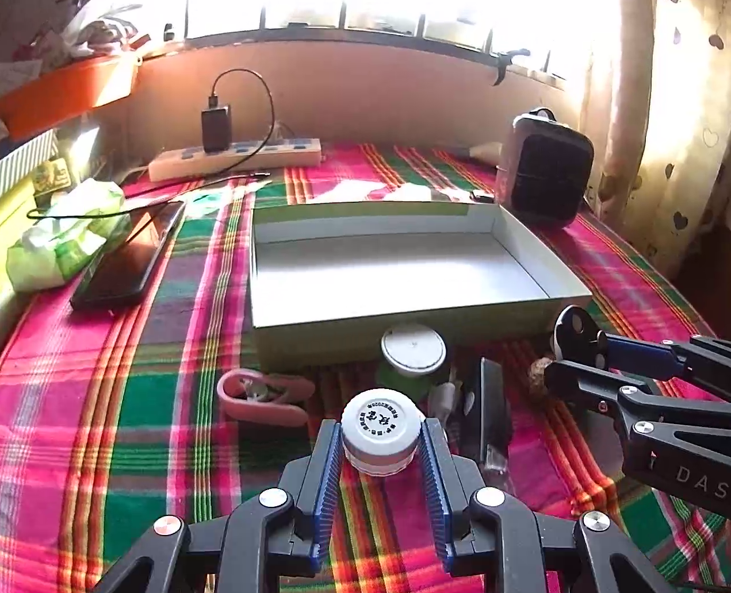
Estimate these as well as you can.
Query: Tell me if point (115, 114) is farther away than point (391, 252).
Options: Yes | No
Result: Yes
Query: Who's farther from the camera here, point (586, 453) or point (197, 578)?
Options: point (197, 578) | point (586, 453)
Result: point (586, 453)
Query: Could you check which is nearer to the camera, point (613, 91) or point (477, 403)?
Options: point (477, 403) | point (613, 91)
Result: point (477, 403)
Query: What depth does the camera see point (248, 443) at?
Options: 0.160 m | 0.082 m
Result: 0.160 m
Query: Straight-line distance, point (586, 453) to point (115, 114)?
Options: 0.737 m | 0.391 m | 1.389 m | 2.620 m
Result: 0.737 m
